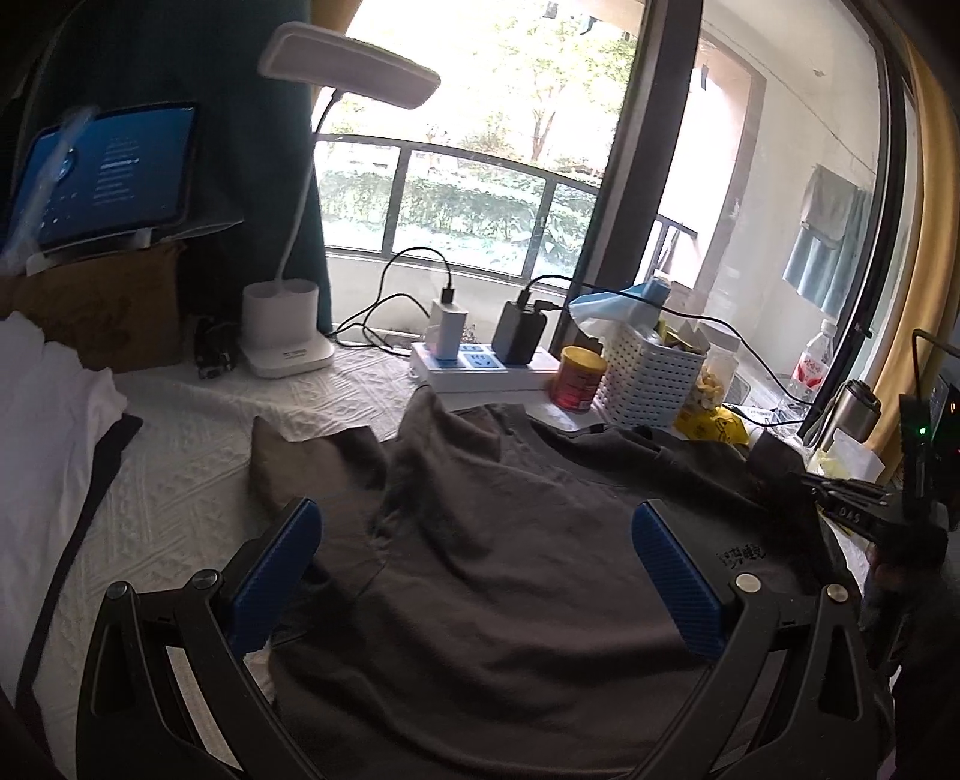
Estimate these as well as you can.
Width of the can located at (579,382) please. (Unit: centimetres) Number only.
4.9
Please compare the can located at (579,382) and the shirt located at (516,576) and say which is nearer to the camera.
shirt
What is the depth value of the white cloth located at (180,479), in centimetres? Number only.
19.6
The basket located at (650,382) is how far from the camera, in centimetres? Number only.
36.8
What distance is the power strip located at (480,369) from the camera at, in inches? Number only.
15.6
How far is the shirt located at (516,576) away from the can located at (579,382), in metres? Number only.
0.241
